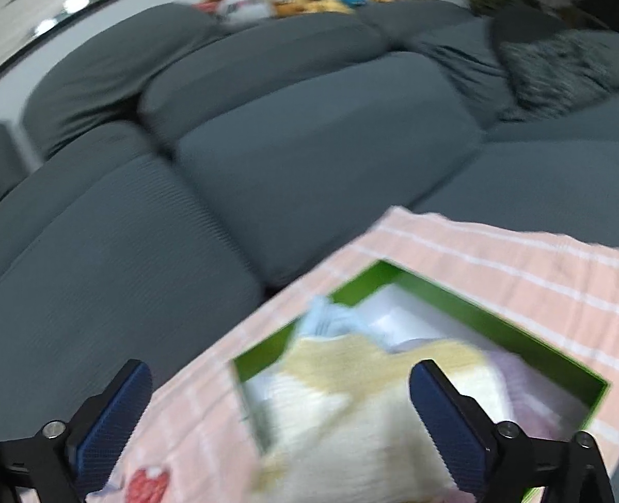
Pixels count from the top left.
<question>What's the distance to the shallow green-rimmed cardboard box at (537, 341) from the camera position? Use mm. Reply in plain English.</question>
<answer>About 171 mm from the camera.</answer>
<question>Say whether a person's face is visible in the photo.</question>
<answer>no</answer>
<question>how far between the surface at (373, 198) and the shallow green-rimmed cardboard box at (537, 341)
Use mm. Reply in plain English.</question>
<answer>Somewhere around 425 mm.</answer>
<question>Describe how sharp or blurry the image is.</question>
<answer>somewhat blurry</answer>
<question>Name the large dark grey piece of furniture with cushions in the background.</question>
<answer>a sofa</answer>
